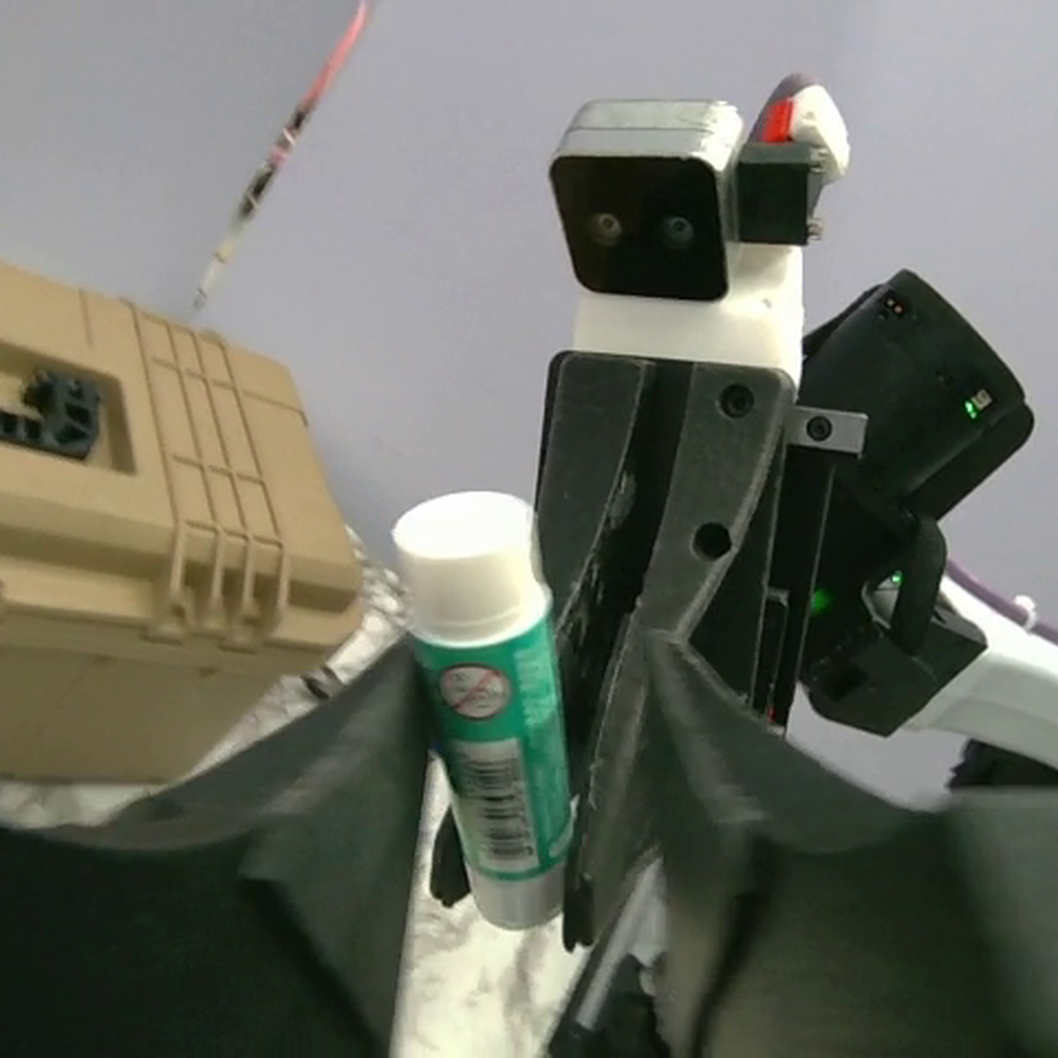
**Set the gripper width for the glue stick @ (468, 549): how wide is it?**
1.8 centimetres

